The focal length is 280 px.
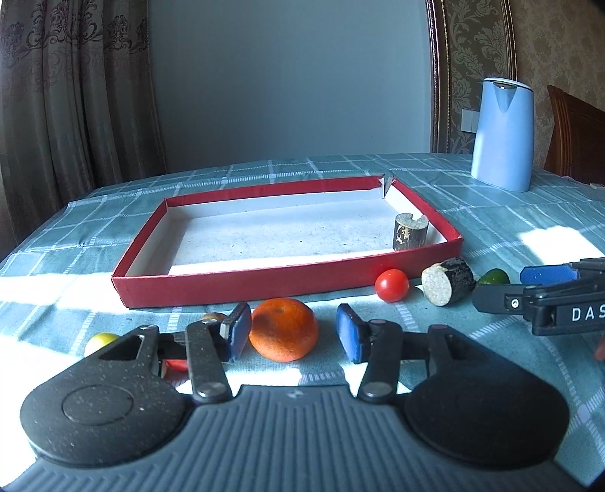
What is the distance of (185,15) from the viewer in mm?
897

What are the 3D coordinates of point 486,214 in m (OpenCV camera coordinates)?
(0.271, -0.038, 0.334)

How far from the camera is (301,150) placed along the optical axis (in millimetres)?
1161

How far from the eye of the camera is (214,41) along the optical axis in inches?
37.88

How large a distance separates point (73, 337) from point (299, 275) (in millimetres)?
203

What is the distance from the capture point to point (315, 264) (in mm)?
206

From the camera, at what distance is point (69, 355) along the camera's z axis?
15.7cm

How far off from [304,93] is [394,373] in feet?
3.807

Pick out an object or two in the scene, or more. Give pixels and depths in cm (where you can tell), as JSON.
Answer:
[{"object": "red tray", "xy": [235, 284], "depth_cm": 20.8}, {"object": "dark-skinned stub", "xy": [448, 281], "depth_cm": 18.4}, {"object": "orange", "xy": [284, 329], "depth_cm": 15.9}, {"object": "yellow fruit", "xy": [100, 341]}]

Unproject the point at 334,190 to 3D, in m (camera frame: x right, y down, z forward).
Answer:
(0.052, -0.069, 0.381)

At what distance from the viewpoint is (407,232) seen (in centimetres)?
25.3

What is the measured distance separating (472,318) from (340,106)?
41.44 inches

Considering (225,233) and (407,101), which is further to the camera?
(407,101)

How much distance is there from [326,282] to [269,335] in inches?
2.97

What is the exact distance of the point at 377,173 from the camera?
20.20 inches

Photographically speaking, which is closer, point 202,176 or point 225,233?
point 225,233

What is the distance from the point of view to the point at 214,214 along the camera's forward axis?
0.366 m
